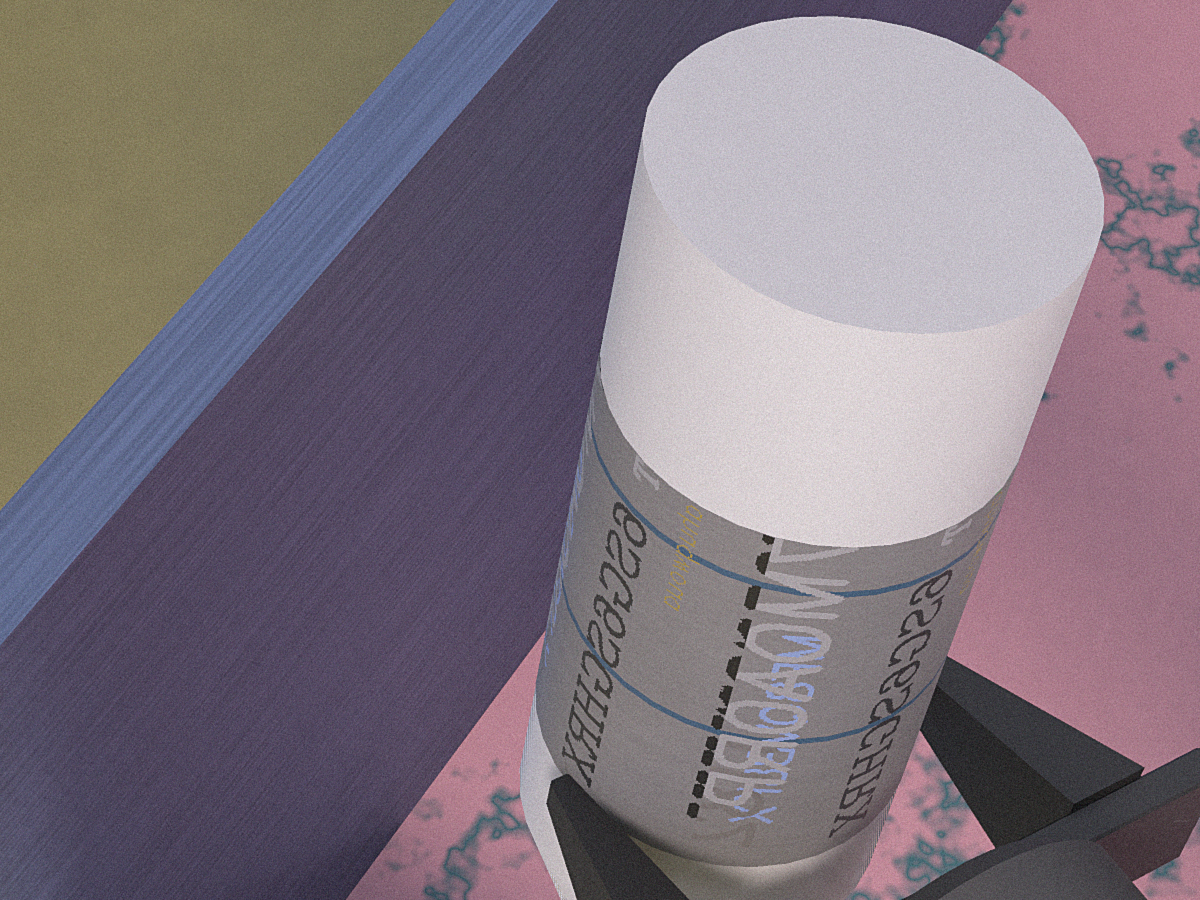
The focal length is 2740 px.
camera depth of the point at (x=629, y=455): 367 millimeters
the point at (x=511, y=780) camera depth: 818 millimeters
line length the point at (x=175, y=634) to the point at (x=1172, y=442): 395 millimeters
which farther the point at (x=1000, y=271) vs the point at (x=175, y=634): The point at (x=175, y=634)
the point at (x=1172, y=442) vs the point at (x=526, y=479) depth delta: 118 millimeters
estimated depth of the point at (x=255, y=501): 611 millimeters
